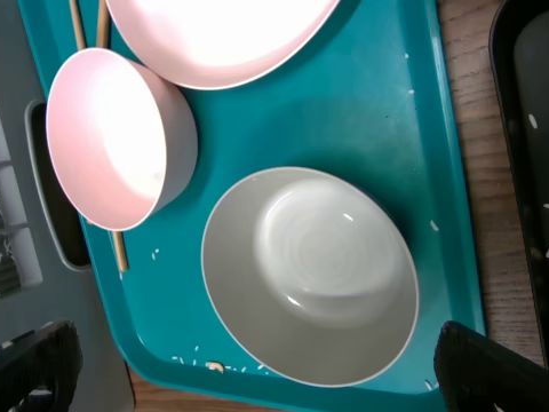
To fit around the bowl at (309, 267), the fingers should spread 12 cm.
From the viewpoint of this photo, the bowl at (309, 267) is 23 cm away.
